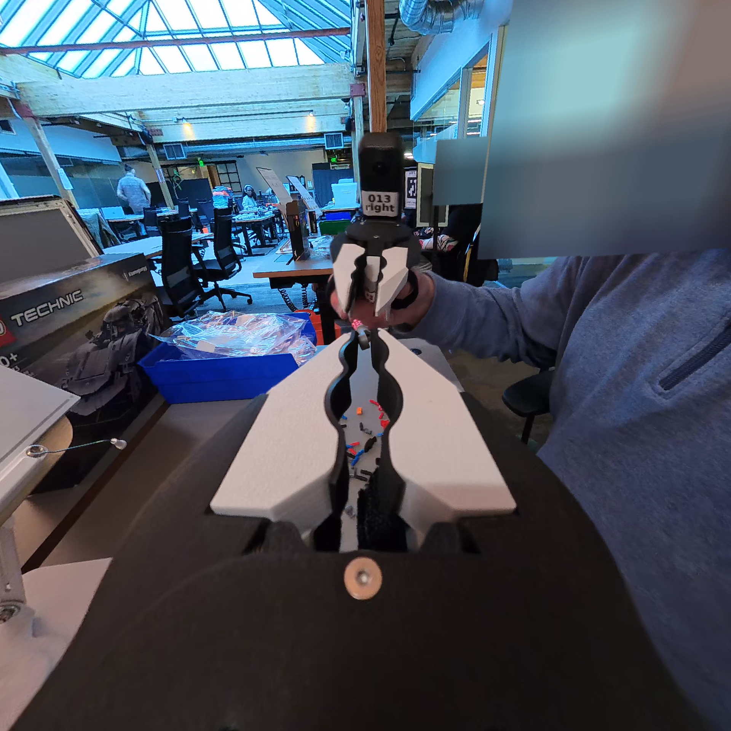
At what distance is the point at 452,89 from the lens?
474.3cm

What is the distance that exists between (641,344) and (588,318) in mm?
79

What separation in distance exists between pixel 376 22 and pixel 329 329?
330.9 centimetres

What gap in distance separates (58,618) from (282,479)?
0.43m

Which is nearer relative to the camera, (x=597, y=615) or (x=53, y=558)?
(x=597, y=615)

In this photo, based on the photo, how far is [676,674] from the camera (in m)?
0.26

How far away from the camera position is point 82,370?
1.541 ft

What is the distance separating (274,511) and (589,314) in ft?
1.35

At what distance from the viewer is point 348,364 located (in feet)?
0.39

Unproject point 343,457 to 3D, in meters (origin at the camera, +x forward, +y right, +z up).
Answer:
(0.076, -0.005, -0.023)

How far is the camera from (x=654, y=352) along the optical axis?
0.28 m

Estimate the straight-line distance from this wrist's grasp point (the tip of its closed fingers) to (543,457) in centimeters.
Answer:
38.7

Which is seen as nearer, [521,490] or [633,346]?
[521,490]

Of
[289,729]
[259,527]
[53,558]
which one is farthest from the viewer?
[53,558]

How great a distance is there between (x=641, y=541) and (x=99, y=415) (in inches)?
28.30

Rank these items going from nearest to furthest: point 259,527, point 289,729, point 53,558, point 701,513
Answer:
point 289,729 < point 259,527 < point 701,513 < point 53,558

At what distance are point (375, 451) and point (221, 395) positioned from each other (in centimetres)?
33.3

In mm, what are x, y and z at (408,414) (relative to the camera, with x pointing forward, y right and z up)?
(87, 12, -14)

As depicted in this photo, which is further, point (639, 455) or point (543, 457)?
point (543, 457)

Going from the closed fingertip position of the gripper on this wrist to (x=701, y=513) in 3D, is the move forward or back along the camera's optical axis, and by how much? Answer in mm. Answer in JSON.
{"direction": "forward", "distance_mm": 94}

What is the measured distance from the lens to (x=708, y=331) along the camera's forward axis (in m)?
0.24

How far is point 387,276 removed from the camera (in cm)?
26.8

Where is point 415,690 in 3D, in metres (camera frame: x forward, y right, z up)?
(0.039, 0.006, -0.041)

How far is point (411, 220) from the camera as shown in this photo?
8.549 ft

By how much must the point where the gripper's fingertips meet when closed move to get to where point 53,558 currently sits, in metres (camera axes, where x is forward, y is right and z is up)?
(0.202, -0.360, -0.238)

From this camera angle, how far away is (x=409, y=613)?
0.04 metres

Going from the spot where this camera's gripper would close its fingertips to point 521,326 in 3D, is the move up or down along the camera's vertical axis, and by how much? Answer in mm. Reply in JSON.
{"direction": "up", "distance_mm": 47}
